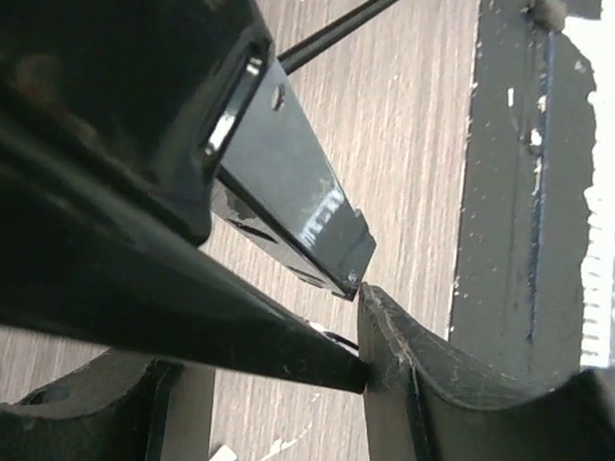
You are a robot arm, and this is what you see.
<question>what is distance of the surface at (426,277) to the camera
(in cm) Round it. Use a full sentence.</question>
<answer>Relative to the camera, the surface at (426,277) sits at a depth of 33 centimetres.</answer>
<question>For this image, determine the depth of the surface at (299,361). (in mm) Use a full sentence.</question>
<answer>Looking through the camera, the surface at (299,361) is about 94 millimetres away.</answer>
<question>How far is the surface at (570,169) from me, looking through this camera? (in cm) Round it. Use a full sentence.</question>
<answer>The surface at (570,169) is at a depth of 38 centimetres.</answer>
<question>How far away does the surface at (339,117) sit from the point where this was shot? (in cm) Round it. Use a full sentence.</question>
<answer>Looking through the camera, the surface at (339,117) is about 33 centimetres away.</answer>
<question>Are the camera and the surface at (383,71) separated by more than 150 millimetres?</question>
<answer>Yes.</answer>
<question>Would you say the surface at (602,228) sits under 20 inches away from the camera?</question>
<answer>Yes.</answer>
